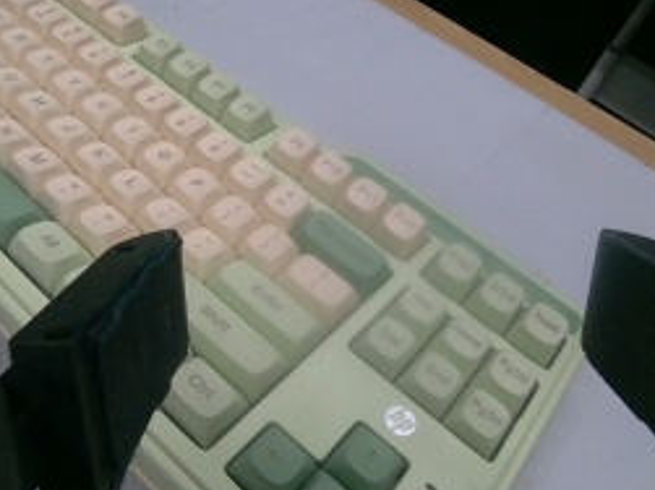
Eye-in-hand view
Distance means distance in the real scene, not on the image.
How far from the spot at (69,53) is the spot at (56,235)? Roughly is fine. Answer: 109 millimeters
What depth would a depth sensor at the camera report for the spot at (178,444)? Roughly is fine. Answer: 157 millimeters
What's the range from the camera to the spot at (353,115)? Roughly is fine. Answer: 339 millimeters
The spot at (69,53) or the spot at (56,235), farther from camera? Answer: the spot at (69,53)
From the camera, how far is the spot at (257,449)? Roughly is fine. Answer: 155 millimeters
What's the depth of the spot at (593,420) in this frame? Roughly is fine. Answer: 229 millimeters
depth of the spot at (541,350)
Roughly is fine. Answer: 200 millimeters
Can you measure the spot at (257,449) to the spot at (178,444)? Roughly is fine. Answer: 22 millimeters
